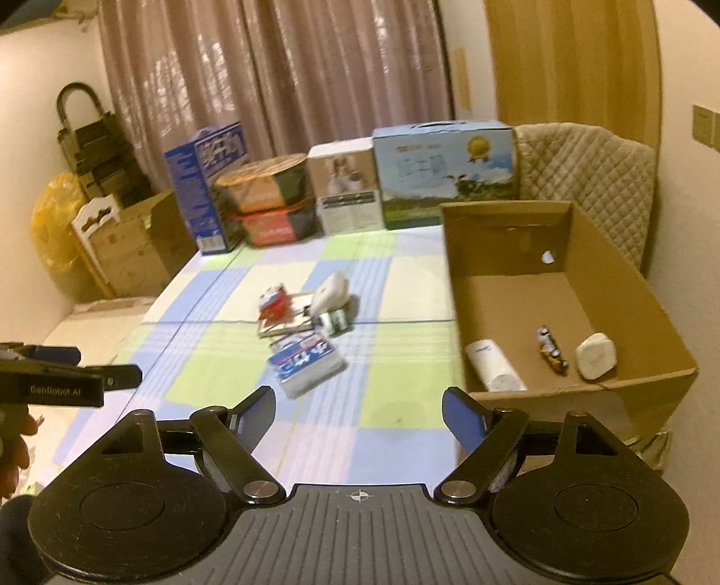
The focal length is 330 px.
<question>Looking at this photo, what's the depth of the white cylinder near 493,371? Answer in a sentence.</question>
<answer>The white cylinder near 493,371 sits 352 millimeters from the camera.</answer>
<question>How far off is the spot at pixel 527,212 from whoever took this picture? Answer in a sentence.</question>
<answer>The spot at pixel 527,212 appears at a camera distance of 431 millimeters.</answer>
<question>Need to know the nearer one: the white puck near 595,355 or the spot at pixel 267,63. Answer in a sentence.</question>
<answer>Out of the white puck near 595,355 and the spot at pixel 267,63, closest to the camera is the white puck near 595,355.</answer>
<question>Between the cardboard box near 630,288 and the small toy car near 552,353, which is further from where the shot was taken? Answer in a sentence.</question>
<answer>Between the small toy car near 552,353 and the cardboard box near 630,288, the one lying at greater depth is the small toy car.</answer>
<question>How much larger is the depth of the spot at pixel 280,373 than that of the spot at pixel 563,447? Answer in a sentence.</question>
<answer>The range offset of the spot at pixel 280,373 beyond the spot at pixel 563,447 is 329 millimeters.</answer>
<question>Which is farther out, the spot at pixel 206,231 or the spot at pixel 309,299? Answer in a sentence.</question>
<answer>Of the spot at pixel 206,231 and the spot at pixel 309,299, the more distant from the viewpoint is the spot at pixel 206,231.</answer>
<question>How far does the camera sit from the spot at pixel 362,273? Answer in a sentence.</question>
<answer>From the lens, the spot at pixel 362,273 is about 583 millimeters away.</answer>
